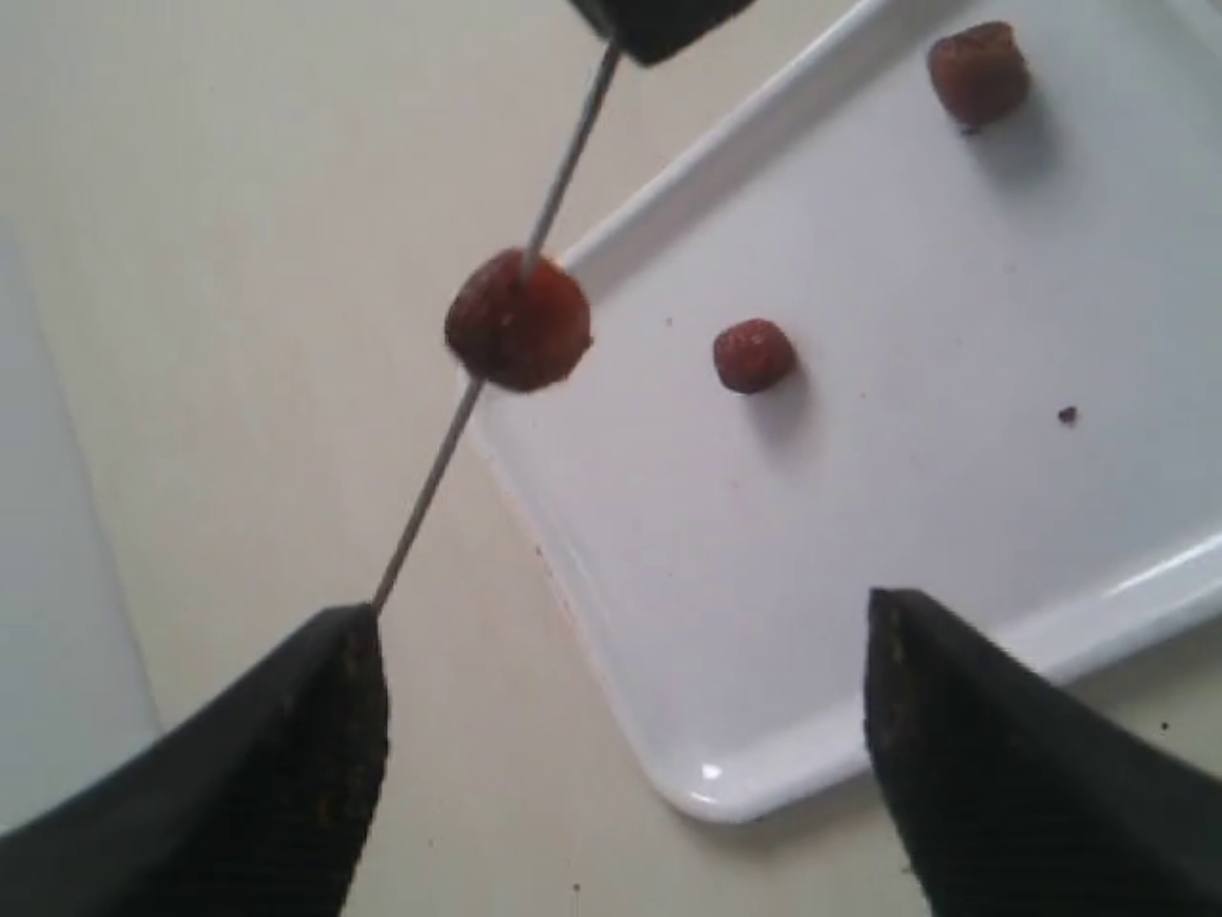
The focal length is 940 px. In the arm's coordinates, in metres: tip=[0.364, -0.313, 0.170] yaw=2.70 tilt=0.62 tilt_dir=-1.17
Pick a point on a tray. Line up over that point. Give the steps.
Tray: at (965, 287)
Where the gripper would land: (902, 542)
Error right in the image ≈ 0.018 m
Error up in the image ≈ 0.076 m
Image right, in the arm's axes = (cos(yaw), sin(yaw)) = (cos(2.70), sin(2.70)) = (-0.904, 0.427)
Image up, in the arm's axes = (-sin(yaw), cos(yaw)) = (-0.427, -0.904)
Move = error right × image right + error up × image up = 0.018 × (-0.904, 0.427) + 0.076 × (-0.427, -0.904) = (-0.049, -0.061) m
New position = tip + move = (0.364, -0.313) + (-0.049, -0.061) = (0.315, -0.374) m
Length of the move = √((-0.049)² + (-0.061)²) = 0.078 m
Already lined up (within 0.02 m)? 0.078 ≥ 0.02, so no
